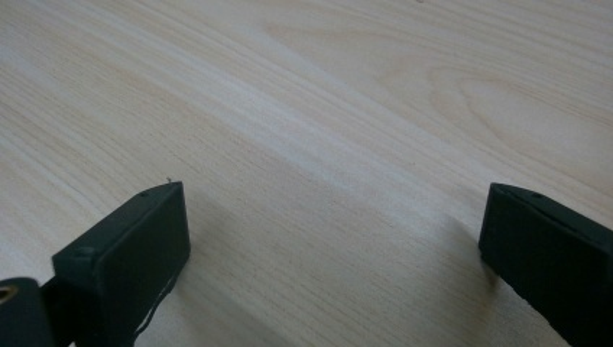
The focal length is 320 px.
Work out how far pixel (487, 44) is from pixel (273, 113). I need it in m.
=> 0.102 m
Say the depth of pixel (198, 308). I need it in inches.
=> 3.6 in
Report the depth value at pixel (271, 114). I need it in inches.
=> 4.8 in
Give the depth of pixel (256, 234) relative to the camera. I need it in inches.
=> 4.0 in
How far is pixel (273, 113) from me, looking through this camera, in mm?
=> 123 mm
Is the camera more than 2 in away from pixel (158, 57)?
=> Yes
